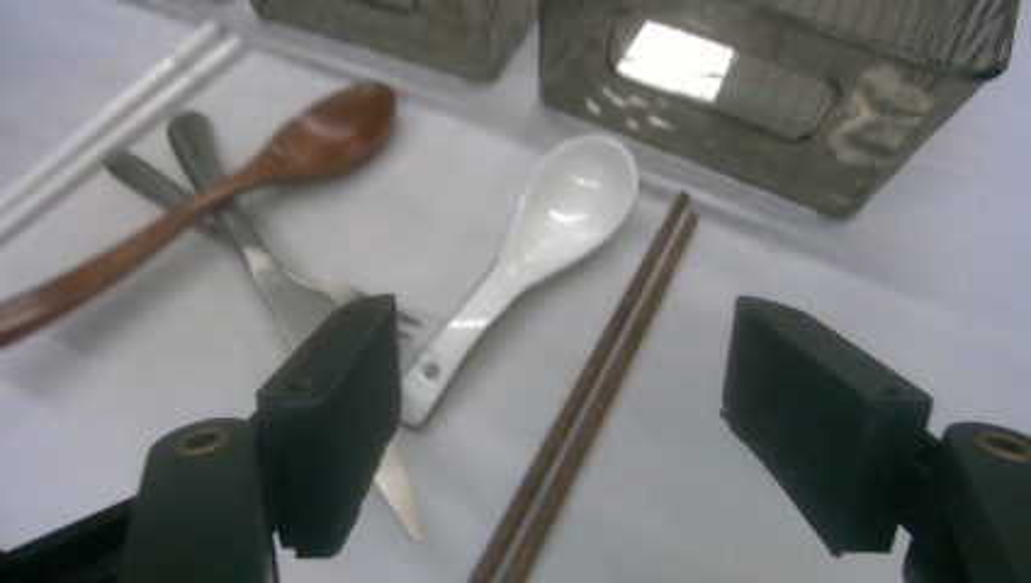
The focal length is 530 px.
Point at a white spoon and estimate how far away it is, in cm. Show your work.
Position in the image: (582, 188)
Edge pixels: (417, 358), (623, 152)
Apparent size = √((623 - 417)² + (358 - 152)²) = 291 px
True size ≈ 11.4 cm
Depth = focal length × true size / apparent size = 530 × 11.4 / 291 = 20.8 cm
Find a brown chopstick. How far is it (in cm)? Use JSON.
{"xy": [514, 521], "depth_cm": 17.1}
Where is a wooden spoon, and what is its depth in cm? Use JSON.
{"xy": [327, 139], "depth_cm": 22.9}
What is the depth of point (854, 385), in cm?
6.8
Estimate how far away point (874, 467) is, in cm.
6.7
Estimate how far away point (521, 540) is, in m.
0.17
